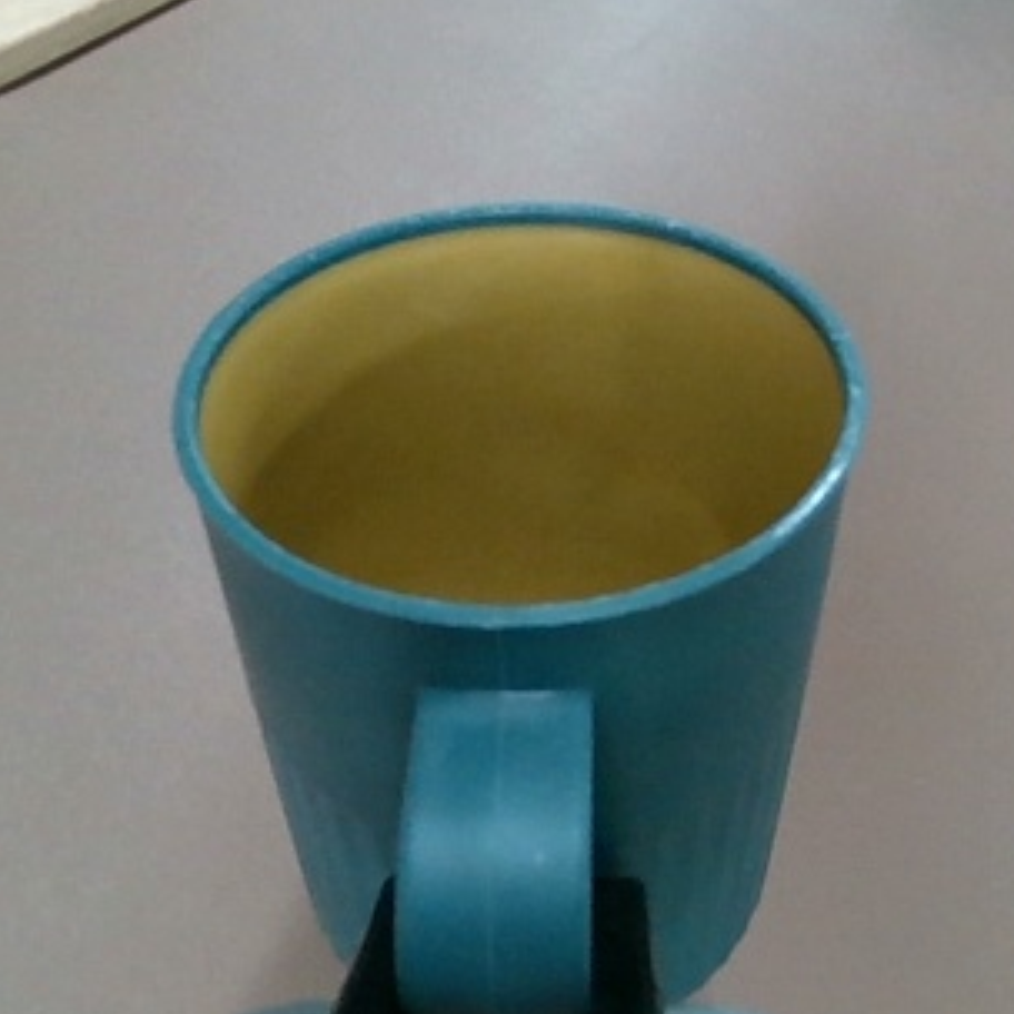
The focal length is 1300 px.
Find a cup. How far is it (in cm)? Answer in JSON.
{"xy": [512, 451], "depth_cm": 19.3}
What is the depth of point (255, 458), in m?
0.164
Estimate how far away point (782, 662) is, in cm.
14.8
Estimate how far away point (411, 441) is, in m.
0.188
